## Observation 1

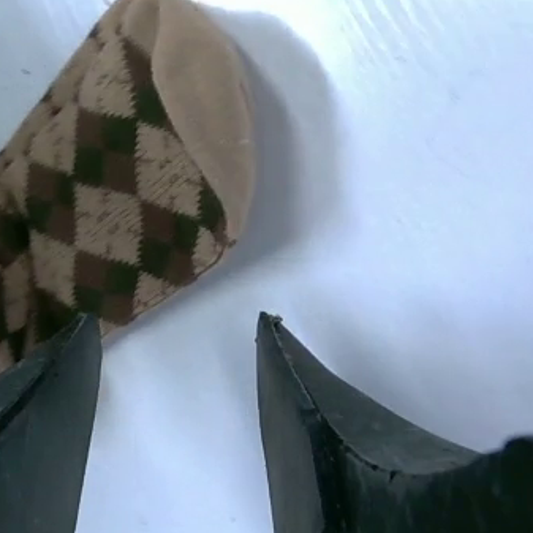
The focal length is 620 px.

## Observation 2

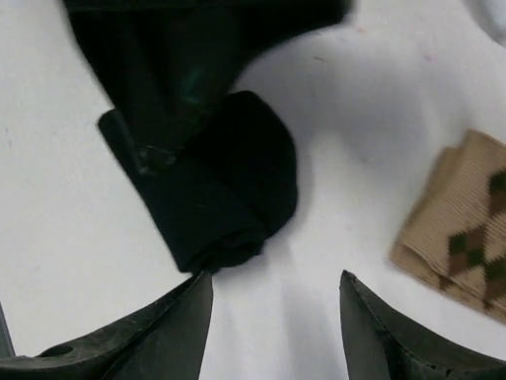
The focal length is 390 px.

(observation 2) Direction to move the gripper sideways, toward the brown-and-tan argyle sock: right.
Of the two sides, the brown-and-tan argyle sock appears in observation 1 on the left.
